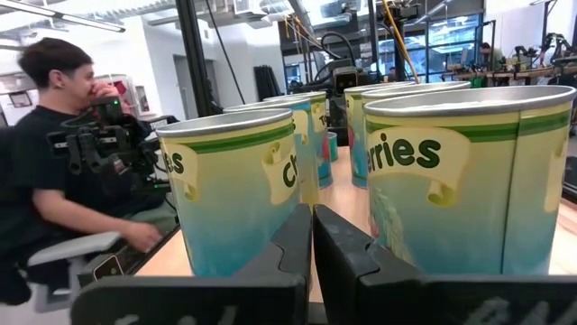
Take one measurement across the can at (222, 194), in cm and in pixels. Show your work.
True span ≈ 5.8 cm
Edges: (176, 204), (296, 180)
Span in pixels = √((296 − 176)² + (204 − 180)²) = 122 px
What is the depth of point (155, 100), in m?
5.276
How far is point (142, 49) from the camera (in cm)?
508.5
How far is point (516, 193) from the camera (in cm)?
9.7
